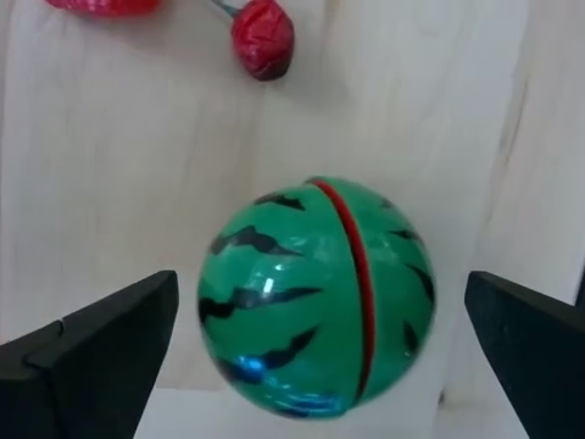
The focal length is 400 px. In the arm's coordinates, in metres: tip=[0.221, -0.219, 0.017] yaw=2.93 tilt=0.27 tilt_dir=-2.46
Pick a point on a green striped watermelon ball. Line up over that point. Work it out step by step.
Green striped watermelon ball: pixel (317, 304)
Where the gripper would land: (332, 291)
Offset right in the image ≈ -0.010 m
Offset up in the image ≈ 0.006 m (as if seen from straight overhead; perspective puts the point's pixel below the landing spot)
Image right, in the arm's axes = (cos(yaw), sin(yaw)) = (cos(2.93), sin(2.93)) = (-0.978, 0.210)
Image up, in the arm's axes = (-sin(yaw), cos(yaw)) = (-0.210, -0.978)
Move = offset right · image right + offset up · image up = -0.010 · (-0.978, 0.210) + 0.006 · (-0.210, -0.978) = (0.009, -0.008) m
New position = tip + move = (0.221, -0.219) + (0.009, -0.008) = (0.230, -0.227) m
Distance to move = √(0.009² + (-0.008)²) = 0.012 m
Lined up to begin with (within 0.02 m)? 0.012 < 0.02, so yes
